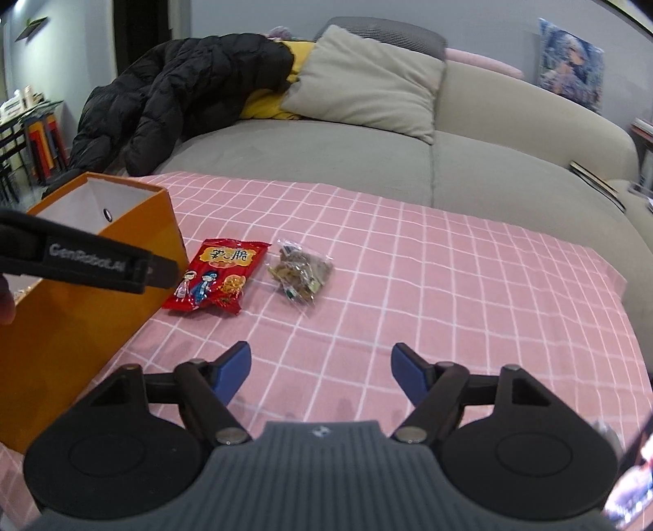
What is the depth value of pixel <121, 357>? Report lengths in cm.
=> Approx. 24.8 cm.
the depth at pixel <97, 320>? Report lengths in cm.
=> Approx. 22.2 cm.
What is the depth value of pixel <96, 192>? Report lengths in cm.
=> Approx. 33.9 cm.
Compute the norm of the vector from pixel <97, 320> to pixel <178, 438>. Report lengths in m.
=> Approx. 0.245 m.
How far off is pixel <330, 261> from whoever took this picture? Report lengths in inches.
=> Approx. 14.2 in.
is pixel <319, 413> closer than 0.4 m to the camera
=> Yep.
